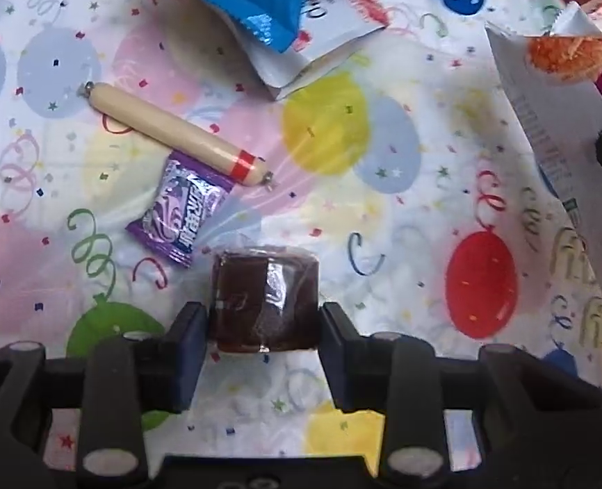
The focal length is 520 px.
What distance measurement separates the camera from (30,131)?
193 millimetres

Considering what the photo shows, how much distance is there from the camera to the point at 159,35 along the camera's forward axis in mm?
214

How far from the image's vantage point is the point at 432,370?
0.305 feet

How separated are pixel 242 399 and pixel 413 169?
129mm

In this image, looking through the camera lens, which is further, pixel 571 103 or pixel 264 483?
pixel 571 103

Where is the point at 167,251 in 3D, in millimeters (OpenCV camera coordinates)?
(-52, 3, 197)

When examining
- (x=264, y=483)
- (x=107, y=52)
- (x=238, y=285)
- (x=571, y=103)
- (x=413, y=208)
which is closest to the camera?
(x=264, y=483)

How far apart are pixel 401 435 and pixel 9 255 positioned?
6.87 inches

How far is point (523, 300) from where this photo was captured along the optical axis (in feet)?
0.81

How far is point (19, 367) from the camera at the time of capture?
0.08m

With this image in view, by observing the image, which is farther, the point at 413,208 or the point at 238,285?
the point at 413,208

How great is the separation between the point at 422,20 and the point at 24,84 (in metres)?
0.20

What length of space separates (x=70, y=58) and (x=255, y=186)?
0.10 metres

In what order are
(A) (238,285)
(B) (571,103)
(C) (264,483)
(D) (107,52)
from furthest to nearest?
(D) (107,52), (B) (571,103), (A) (238,285), (C) (264,483)

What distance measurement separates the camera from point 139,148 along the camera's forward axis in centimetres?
20.6

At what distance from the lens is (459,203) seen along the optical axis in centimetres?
24.3

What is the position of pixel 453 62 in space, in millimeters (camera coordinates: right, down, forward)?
(82, -94, 252)

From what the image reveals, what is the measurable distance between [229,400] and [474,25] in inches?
9.23

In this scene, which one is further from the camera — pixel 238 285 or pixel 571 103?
pixel 571 103

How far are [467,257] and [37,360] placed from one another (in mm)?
200

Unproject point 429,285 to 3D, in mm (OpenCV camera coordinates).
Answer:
(59, 19, 232)

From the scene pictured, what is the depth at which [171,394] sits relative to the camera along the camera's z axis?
0.346 ft

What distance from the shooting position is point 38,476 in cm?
5.4
